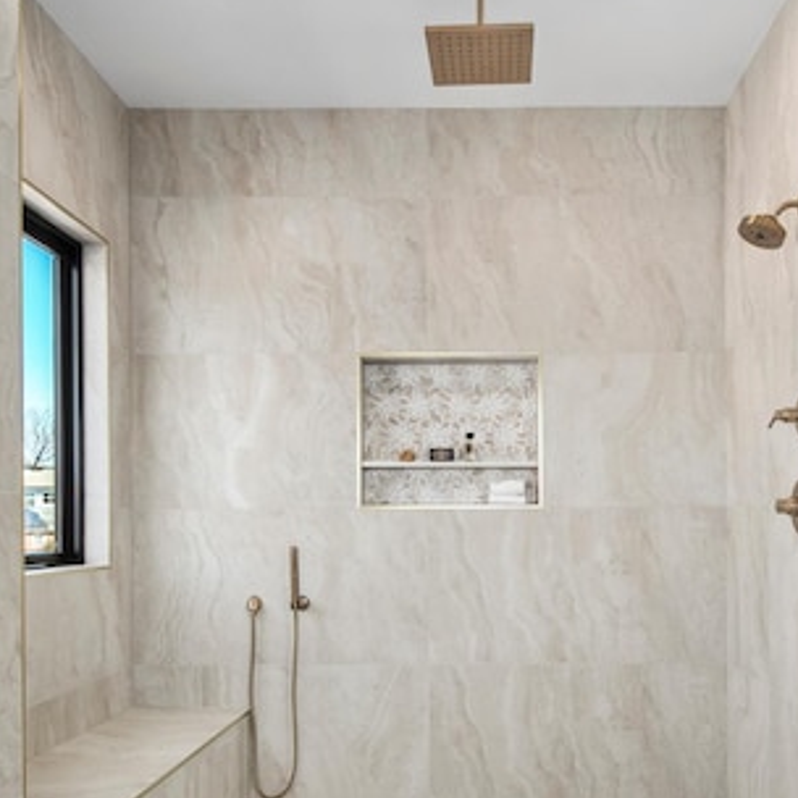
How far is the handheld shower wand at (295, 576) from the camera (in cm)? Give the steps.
Edges: (297, 546), (298, 613)
True span ~ 23.8 cm
Span in the image = sqrt((298 - 297)**2 + (613 - 546)**2) = 67 px
Focal length ~ 930 px
Depth = focal length * true span / span in the image = 930 * 23.8 / 67 = 330.4 cm
